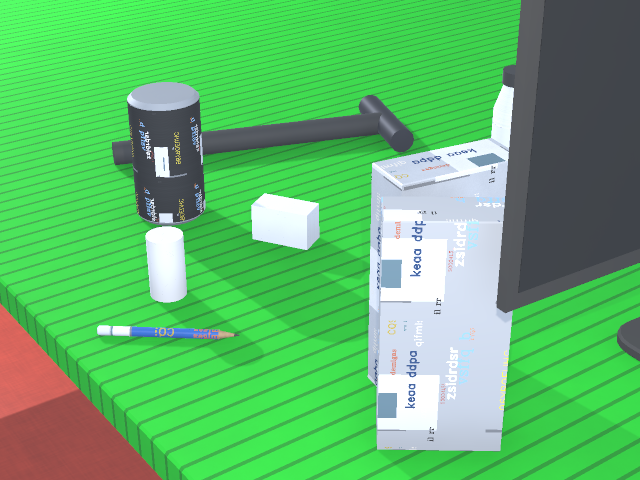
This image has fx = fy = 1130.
which one closer to camera, the box at (441, 325) or the pen at (163, 332)? The box
what is distance of the cylinder at (166, 264) to the camera 92.3 cm
Depth ordering question: the point at (187, 209) in front of the point at (65, 114) relative to the camera? Yes
How far from the camera would you say the can at (167, 152) is? 102.6 cm
Looking at this photo, what's the depth of the point at (415, 177)? 73.8 cm
How far back is the point at (511, 86) relative to the point at (462, 251), as seen by the camera? 36.6 cm
